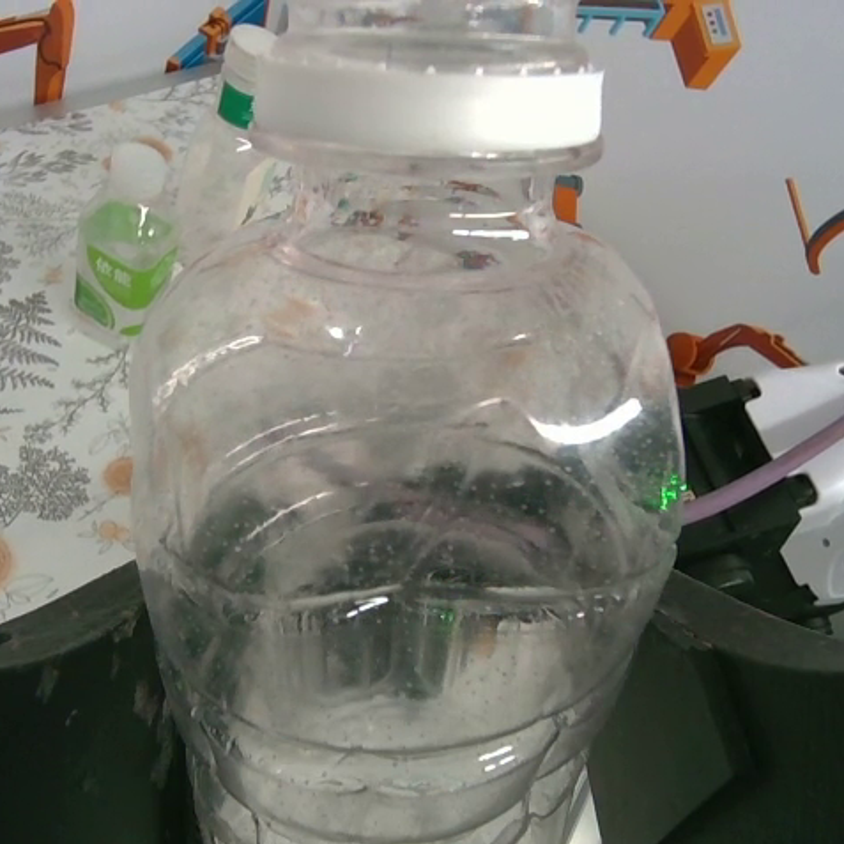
If held right in front of the wrist camera, which would block more of the view, the white cap at pixel (140, 168) or the bottle at pixel (128, 234)?
=> the bottle
If both sat the same distance from one lamp, which of the bottle at pixel (128, 234) or the white cap at pixel (140, 168) would cast the larger shadow?
=> the bottle
To tow the white cap at pixel (140, 168) further from the centre of the photo, which side of it should the rope be tied to, right or left?
=> left
